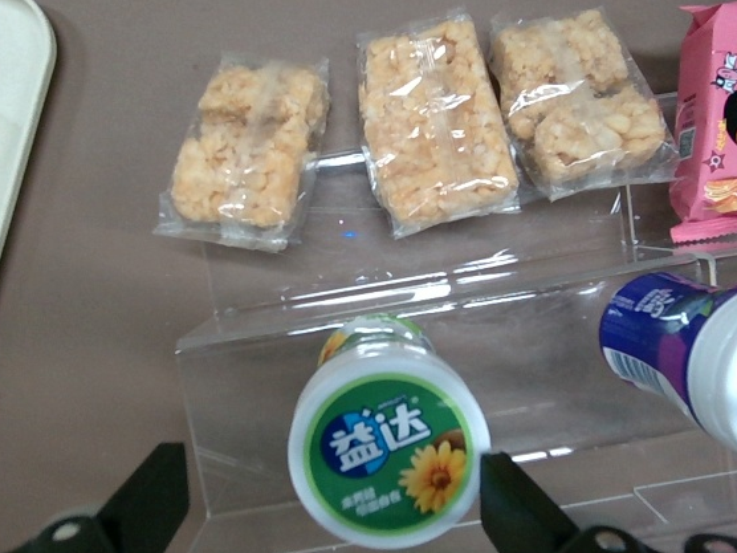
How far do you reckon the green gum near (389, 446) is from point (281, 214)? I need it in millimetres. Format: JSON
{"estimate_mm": 140}
